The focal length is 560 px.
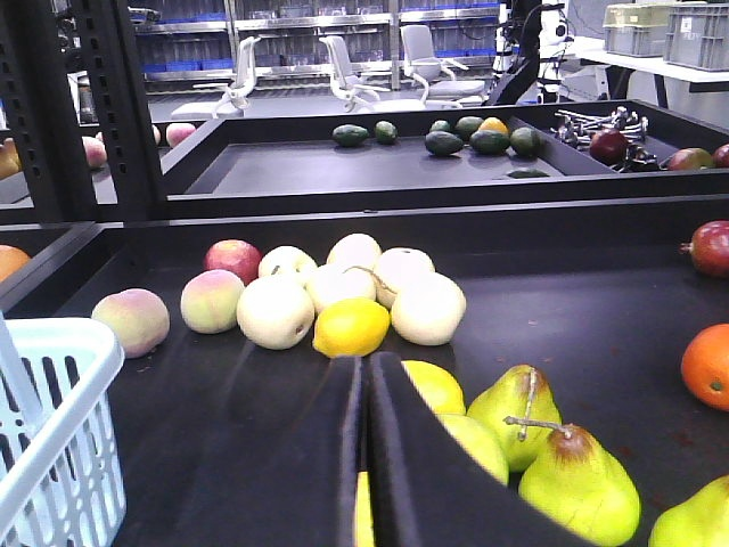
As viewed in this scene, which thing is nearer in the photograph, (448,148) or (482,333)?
(482,333)

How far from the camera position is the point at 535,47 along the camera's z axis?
7.830ft

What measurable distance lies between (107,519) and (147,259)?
52.3cm

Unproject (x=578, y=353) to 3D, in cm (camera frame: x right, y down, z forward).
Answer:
(23.4, 10.6, 61.1)

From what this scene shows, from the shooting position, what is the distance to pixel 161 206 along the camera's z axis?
0.92 metres

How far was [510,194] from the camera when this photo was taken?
0.94 metres

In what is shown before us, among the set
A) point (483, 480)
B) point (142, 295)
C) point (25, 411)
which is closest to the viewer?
point (483, 480)

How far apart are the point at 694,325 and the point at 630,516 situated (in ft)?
1.17

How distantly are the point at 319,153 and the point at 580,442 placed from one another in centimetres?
120.8

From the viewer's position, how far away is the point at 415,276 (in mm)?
662

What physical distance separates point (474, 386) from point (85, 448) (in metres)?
0.35

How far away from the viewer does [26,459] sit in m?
0.28

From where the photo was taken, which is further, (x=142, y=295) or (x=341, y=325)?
(x=142, y=295)

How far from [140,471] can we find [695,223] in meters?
0.81

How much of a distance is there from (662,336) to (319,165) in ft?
2.98

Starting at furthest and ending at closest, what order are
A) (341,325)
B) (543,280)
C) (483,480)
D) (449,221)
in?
(449,221), (543,280), (341,325), (483,480)

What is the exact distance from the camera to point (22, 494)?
0.28 metres

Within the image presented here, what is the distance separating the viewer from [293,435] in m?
0.09

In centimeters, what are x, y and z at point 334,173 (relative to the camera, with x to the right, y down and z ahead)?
(-6.2, -18.9, 130.0)

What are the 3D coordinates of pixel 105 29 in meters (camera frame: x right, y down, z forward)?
(-0.344, -0.306, 0.768)

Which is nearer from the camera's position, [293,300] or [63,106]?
[293,300]

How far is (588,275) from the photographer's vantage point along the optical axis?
2.577 ft

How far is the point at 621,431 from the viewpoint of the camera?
50.1 centimetres
